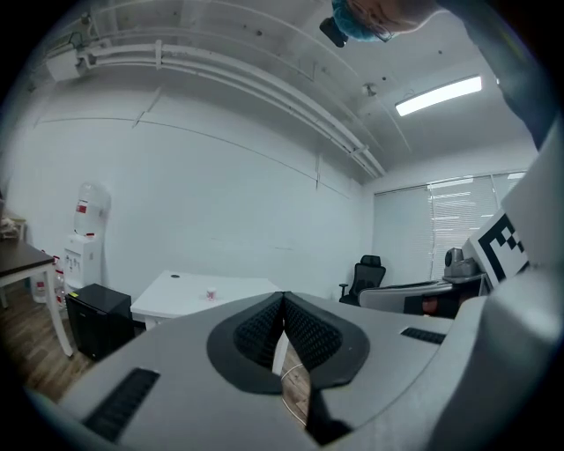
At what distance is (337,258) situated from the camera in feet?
6.843

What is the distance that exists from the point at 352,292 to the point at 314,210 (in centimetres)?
147.1

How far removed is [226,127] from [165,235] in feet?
4.471

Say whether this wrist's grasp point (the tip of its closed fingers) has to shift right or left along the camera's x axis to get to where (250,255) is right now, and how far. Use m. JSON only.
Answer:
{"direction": "left", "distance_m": 0.344}

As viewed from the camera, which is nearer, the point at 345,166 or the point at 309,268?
the point at 309,268

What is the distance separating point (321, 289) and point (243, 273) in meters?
1.235

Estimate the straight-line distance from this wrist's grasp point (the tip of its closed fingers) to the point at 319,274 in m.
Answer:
1.960

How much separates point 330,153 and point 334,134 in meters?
0.615

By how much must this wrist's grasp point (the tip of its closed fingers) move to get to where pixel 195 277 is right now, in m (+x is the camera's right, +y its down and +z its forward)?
(-0.670, 0.343, 0.764)

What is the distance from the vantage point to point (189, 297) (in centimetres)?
59.7

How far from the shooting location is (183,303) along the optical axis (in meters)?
0.520

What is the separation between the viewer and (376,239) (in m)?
2.173

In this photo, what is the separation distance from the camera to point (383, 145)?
2181 mm

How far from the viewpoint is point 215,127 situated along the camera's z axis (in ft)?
4.033

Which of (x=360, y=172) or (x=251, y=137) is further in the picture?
(x=360, y=172)

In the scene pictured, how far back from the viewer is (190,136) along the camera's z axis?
1098mm

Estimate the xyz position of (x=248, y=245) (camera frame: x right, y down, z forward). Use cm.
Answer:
(-35.3, 20.5, 138.8)

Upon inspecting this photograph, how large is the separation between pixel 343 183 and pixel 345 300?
1981 mm

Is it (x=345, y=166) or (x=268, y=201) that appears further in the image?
(x=345, y=166)

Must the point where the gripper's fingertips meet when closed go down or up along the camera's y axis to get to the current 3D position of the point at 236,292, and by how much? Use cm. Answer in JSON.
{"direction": "down", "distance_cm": 39.7}

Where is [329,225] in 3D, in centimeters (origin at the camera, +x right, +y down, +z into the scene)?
(73.6, -1.7, 200.7)

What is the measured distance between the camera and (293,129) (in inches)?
70.04

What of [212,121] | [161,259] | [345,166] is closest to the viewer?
[161,259]

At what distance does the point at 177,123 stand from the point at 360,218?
328.6 centimetres

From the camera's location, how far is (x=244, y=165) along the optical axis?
1.393 m

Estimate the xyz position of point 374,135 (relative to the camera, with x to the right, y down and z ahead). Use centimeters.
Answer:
(199.8, -196.2, 218.4)

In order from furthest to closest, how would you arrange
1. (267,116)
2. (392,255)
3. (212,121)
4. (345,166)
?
(345,166) > (392,255) > (267,116) > (212,121)
